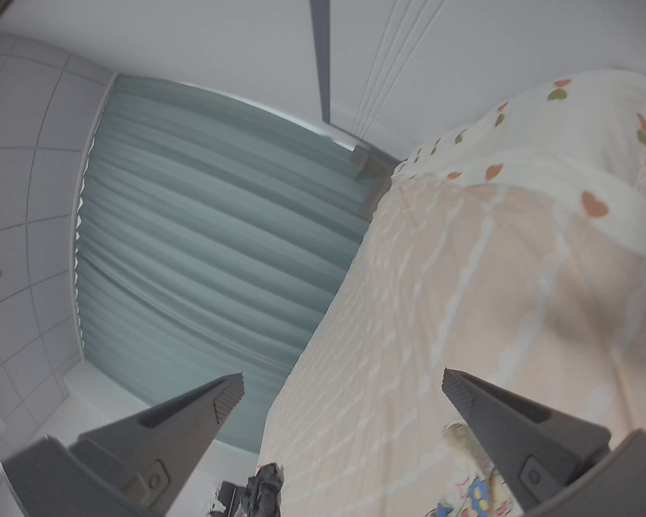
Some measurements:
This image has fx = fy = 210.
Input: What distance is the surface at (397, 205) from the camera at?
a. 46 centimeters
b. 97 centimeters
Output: a.
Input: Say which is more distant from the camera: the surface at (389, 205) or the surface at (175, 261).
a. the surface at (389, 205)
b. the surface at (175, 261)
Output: b.
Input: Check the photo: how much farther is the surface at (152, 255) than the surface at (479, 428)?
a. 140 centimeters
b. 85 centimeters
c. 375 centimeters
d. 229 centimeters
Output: a.
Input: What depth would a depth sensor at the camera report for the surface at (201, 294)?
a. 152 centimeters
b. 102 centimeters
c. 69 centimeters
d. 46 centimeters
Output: a.
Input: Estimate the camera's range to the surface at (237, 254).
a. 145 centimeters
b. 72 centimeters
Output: a.
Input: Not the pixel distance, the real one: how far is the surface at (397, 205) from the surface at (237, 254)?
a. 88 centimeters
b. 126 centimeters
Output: b.
